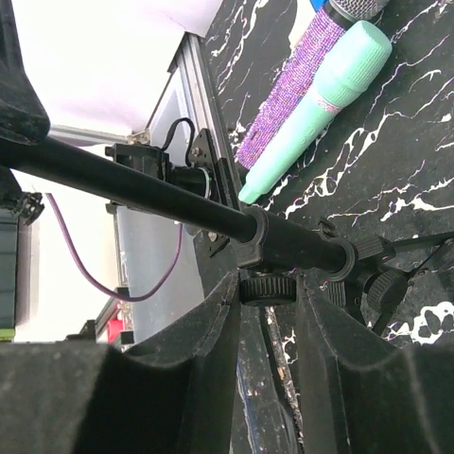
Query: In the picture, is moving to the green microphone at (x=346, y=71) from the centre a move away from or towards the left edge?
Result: away from
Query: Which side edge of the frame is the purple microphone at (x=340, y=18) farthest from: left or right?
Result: left
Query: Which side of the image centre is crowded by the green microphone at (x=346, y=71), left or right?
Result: right
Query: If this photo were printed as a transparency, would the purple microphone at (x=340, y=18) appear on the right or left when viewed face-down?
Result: left
